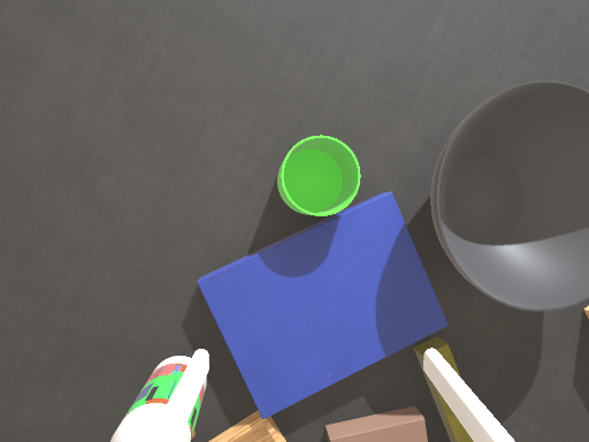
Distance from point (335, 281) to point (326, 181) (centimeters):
8.7
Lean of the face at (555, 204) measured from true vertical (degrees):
40
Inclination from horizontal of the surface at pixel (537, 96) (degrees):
68
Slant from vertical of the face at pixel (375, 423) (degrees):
1
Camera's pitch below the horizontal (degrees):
83
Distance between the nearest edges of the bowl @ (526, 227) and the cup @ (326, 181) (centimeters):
5.3
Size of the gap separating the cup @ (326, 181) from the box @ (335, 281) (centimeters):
0.6
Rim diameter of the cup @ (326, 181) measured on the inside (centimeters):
5.6
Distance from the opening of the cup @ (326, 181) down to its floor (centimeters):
4.7
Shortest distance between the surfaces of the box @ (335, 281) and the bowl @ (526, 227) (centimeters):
2.2
